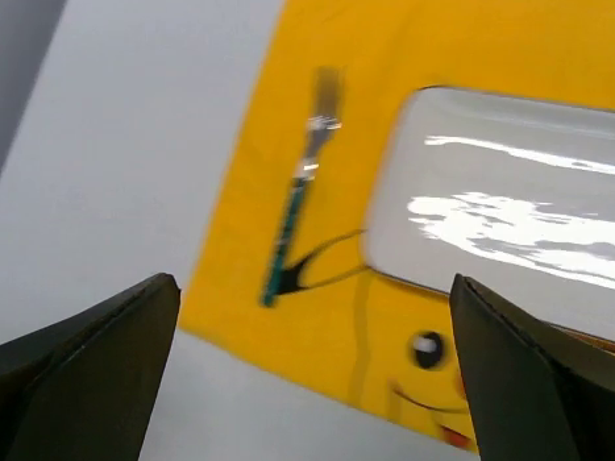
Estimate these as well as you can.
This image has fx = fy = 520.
As for point [614, 405] and point [553, 333], the farther away is point [553, 333].
The camera's distance to point [307, 269] comes out to seventeen inches.
The estimated depth of point [393, 109] from the camera is seventeen inches.
